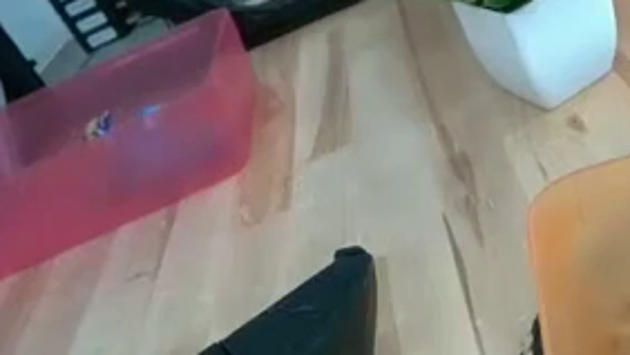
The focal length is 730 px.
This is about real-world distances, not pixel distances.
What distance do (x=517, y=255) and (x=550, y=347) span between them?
141 mm

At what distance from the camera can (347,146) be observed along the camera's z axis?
1.572 ft

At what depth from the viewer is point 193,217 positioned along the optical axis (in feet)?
1.639

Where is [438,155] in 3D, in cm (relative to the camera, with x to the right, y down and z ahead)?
(7.2, -1.3, 41.5)

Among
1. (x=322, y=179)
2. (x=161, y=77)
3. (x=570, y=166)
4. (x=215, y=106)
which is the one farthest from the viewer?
(x=161, y=77)

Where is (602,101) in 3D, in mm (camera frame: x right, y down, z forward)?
(157, -42, 378)

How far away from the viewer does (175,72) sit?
66.7cm

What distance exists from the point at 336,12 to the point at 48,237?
0.343 m

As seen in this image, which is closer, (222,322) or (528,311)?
(528,311)

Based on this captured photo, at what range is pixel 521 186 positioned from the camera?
13.89 inches

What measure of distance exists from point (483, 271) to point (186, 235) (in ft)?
0.739

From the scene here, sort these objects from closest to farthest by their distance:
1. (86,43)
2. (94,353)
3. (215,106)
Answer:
(94,353) < (215,106) < (86,43)

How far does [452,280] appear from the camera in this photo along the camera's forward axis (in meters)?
0.324

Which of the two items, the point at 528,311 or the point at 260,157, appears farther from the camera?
the point at 260,157

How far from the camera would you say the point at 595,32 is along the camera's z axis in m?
0.377

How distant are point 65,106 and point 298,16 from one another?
22.4cm

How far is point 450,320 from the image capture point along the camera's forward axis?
0.305 metres

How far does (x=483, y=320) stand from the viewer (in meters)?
0.295

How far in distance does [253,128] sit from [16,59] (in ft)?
1.004

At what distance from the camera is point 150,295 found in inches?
17.50

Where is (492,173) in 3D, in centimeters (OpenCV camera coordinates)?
(9.4, -0.2, 37.6)

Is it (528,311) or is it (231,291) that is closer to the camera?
(528,311)

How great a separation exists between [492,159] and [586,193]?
0.552ft
